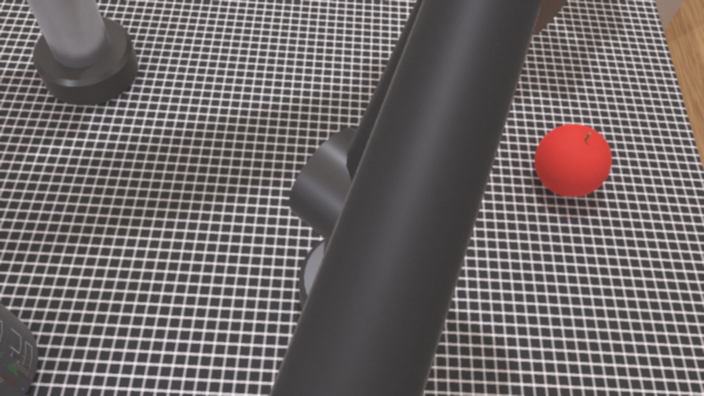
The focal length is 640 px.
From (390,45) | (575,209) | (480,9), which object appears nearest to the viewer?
(480,9)

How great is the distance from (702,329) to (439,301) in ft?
1.313

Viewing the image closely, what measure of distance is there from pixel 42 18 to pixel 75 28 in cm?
2.5

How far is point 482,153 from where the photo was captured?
0.239 m

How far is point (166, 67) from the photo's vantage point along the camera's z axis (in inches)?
24.61

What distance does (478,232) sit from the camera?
0.553 metres

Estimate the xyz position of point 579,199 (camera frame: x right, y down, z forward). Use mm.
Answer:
(205, 1, 577)

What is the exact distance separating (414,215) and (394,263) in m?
0.019

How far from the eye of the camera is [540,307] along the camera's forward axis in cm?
52.2

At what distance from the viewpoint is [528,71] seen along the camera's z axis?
65.1cm

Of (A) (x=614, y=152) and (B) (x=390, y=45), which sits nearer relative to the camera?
(A) (x=614, y=152)

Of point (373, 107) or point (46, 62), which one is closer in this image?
point (373, 107)

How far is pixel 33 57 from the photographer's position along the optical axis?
58.0 cm

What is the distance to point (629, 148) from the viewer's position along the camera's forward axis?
0.609 metres

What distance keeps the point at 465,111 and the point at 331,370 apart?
10.5 centimetres

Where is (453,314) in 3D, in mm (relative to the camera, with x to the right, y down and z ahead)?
(82, 94, 514)

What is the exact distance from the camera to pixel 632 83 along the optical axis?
65.1 cm

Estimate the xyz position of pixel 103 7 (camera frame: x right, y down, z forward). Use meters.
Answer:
(-0.256, -0.196, 0.660)

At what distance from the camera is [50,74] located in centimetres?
56.8

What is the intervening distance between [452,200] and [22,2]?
1.980 feet

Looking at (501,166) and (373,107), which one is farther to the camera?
(501,166)

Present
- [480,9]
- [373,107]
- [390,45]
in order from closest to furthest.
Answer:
[480,9] → [373,107] → [390,45]

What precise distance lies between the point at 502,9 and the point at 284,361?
0.159 metres
